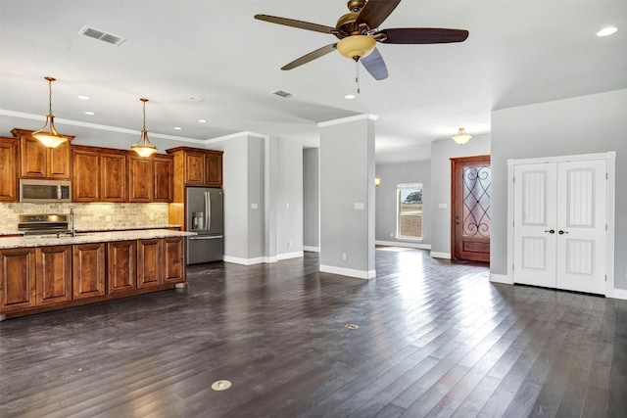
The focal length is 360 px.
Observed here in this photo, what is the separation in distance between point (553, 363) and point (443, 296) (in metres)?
2.15

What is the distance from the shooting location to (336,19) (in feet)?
9.86

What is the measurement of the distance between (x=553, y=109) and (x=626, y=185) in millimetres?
1434

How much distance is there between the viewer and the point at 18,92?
486cm

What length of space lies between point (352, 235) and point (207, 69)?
3.62 meters

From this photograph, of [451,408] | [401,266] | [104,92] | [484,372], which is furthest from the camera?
[401,266]

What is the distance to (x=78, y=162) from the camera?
6480mm

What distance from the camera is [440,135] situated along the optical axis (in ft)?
26.8

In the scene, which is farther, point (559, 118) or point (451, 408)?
point (559, 118)

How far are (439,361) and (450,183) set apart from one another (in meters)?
6.65

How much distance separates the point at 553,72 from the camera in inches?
164

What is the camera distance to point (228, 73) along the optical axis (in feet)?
13.8

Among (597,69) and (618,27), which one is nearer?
(618,27)

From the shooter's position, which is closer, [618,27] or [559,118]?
[618,27]

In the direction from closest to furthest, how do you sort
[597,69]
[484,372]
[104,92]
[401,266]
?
[484,372], [597,69], [104,92], [401,266]

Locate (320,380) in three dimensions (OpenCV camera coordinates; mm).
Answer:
(54, 1250, 2598)

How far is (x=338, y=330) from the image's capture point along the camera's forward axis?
12.0 feet

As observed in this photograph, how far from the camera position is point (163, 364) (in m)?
2.86

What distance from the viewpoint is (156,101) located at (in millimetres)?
5301

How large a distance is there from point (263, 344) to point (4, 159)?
546cm

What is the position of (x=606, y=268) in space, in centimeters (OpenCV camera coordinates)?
(406, 83, 493)

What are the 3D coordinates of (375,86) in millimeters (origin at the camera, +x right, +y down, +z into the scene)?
(808, -1590, 4629)

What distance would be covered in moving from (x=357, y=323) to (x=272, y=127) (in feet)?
15.2
